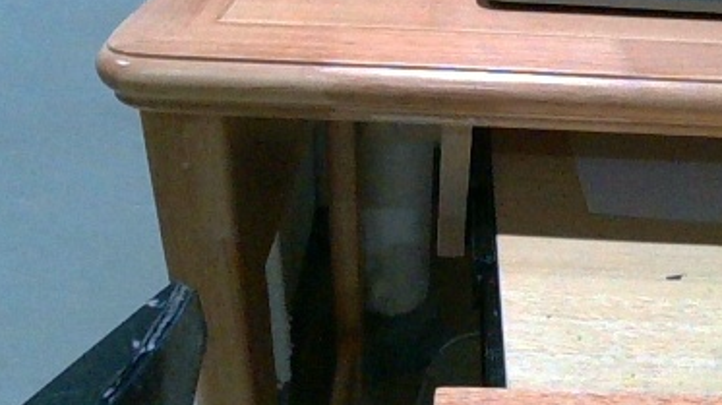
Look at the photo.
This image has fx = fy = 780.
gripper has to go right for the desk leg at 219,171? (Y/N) N.
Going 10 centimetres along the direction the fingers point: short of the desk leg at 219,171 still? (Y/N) Y.
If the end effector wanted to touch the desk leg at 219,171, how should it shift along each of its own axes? 11.6 centimetres left; 11.5 centimetres down; 22.7 centimetres forward.
